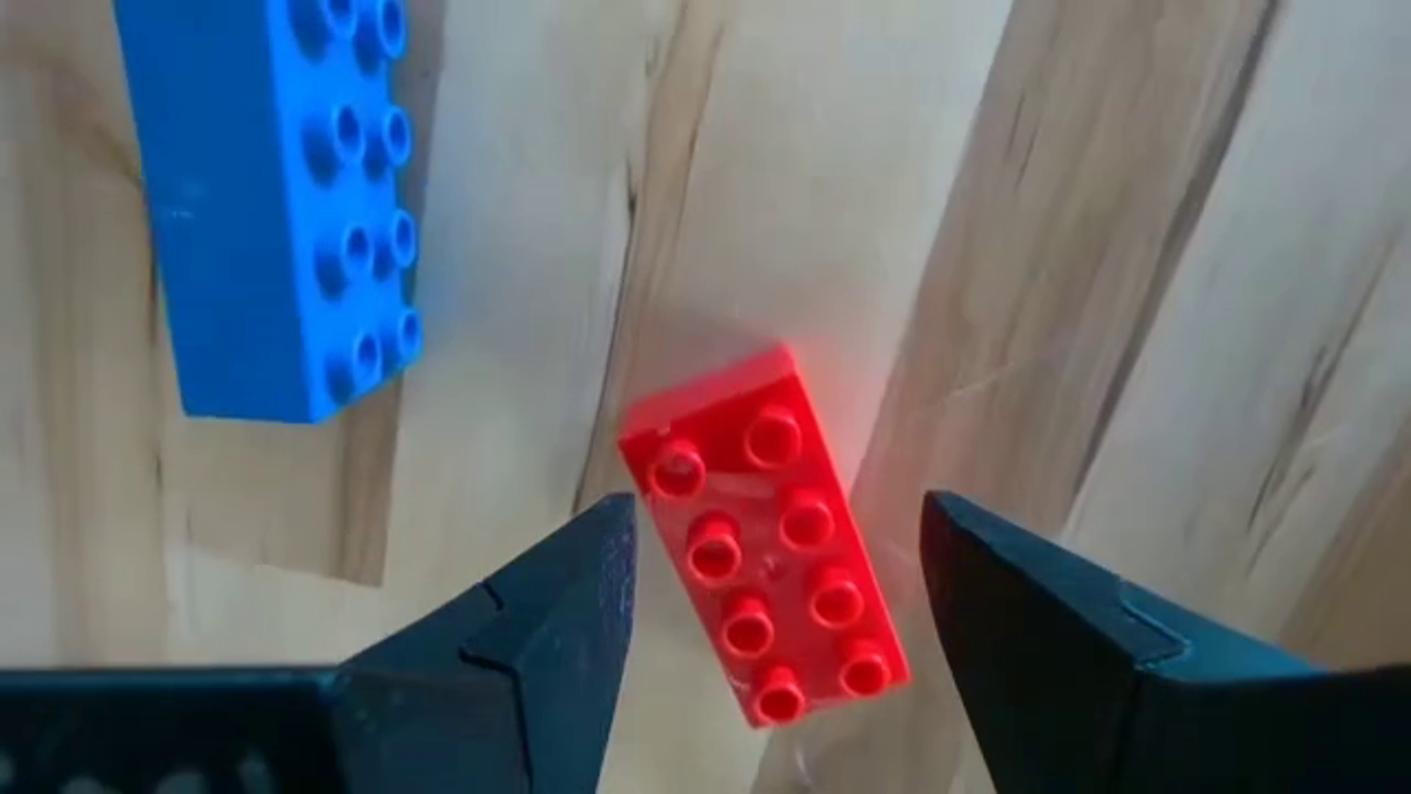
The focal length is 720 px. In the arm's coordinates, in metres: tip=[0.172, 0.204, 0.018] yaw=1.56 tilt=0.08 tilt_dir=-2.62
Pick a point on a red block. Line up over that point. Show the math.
Red block: pixel (761, 534)
Going straight down, the gripper lands at: (785, 494)
Error right in the picture: about -0.004 m
Error up in the picture: about -0.008 m
Picture right, in the arm's axes = (cos(yaw), sin(yaw)) = (cos(1.56), sin(1.56)) = (0.011, 1.000)
Picture up, in the arm's axes = (-sin(yaw), cos(yaw)) = (-1.000, 0.011)
Move = error right * picture right + error up * picture up = -0.004 * (0.011, 1.000) + (-0.008) * (-1.000, 0.011) = (0.008, -0.004) m
Goal = tip + move = (0.172, 0.204) + (0.008, -0.004) = (0.180, 0.200) m
Distance to move = sqrt(0.008^2 + (-0.004)^2) = 0.009 m
Already lined up (within 0.02 m)? 0.009 < 0.02, so yes
